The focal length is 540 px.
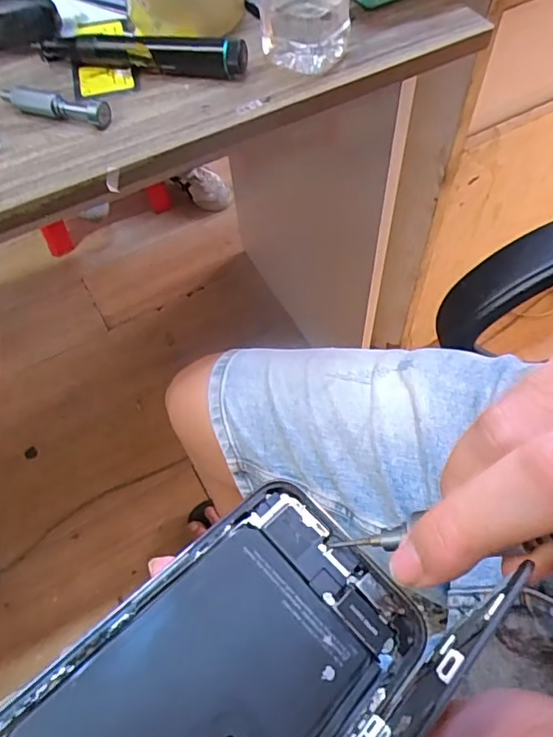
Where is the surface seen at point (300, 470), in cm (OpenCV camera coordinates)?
(2.1, 8.7, 46.4)

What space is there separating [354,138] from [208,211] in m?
0.446

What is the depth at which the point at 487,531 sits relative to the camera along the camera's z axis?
14.0 cm

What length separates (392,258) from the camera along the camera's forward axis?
0.789 metres

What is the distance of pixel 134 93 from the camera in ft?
1.350

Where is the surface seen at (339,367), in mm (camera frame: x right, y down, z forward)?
(55, -1, 465)

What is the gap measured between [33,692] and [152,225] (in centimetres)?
129.5

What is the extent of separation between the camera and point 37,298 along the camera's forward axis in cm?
126.4

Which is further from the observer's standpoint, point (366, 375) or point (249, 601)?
point (366, 375)

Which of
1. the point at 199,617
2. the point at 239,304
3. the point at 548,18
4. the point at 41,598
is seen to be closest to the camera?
the point at 199,617

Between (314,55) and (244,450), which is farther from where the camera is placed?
(244,450)

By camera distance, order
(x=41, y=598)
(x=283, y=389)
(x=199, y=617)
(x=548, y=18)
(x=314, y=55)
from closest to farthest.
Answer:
(x=199, y=617) < (x=314, y=55) < (x=283, y=389) < (x=548, y=18) < (x=41, y=598)

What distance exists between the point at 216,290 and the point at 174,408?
29.12 inches

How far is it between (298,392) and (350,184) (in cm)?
88.9

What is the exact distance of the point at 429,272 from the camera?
837 mm

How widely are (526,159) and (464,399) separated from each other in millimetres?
485

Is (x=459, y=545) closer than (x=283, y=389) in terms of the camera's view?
Yes

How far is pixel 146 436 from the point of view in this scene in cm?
108.5

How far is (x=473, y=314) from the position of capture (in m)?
0.467

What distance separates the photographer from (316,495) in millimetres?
461

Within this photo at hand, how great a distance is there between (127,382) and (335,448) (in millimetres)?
790

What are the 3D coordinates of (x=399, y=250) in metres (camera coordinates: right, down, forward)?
(0.177, -0.170, 0.773)

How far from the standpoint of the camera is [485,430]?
0.158m
